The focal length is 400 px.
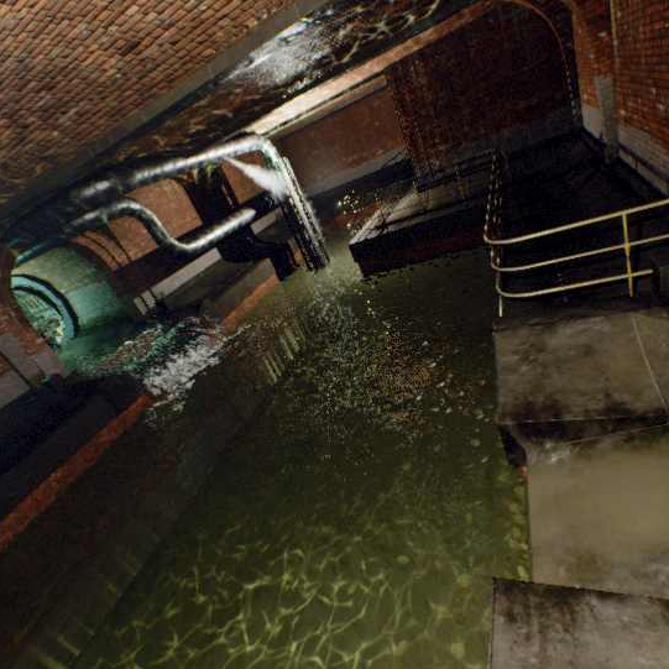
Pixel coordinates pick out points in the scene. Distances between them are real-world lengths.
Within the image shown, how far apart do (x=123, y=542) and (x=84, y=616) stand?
5.23ft

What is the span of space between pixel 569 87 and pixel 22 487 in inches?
667

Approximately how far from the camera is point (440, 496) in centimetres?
980

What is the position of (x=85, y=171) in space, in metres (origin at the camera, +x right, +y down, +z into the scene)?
(-4.13, -2.71, 6.58)

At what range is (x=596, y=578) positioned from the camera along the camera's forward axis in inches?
118

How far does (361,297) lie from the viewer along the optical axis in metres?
22.6

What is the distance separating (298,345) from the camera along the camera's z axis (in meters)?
18.4

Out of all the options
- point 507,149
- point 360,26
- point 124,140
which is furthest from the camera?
point 507,149

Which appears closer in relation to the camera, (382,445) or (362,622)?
(362,622)

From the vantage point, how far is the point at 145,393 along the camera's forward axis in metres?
11.3

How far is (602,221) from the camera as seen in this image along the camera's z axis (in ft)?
22.2

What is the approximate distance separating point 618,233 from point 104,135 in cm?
776

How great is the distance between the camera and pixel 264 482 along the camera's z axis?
12.5m

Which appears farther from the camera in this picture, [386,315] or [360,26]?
[386,315]

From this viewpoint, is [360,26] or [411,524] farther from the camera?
[411,524]

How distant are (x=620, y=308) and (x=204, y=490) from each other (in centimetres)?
1184

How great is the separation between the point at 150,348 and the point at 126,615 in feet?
24.2

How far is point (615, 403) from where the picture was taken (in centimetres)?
388

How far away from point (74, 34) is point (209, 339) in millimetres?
10886

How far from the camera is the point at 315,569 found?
9550 mm

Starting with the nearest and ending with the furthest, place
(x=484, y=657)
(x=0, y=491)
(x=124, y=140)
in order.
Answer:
(x=124, y=140)
(x=484, y=657)
(x=0, y=491)

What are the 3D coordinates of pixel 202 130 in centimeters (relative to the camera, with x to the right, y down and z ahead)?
(-324, -499, 971)

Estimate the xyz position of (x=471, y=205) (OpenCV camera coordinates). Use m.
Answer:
(4.05, -3.79, 11.70)
